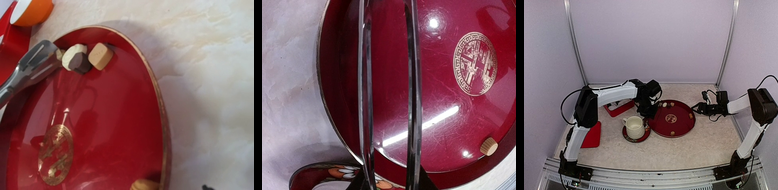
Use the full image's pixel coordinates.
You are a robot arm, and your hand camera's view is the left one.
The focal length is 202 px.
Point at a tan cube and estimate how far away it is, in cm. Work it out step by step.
Location: (101, 56)
Edges: (93, 65), (107, 47)
Apparent size = √((107 - 93)² + (65 - 47)²) = 23 px
Actual size ≈ 2.5 cm
Distance from the camera = focal length × actual size / apparent size = 202 × 2.5 / 23 = 22.0 cm
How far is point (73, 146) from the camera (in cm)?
20.4
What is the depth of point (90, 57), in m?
0.220
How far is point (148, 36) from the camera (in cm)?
19.5
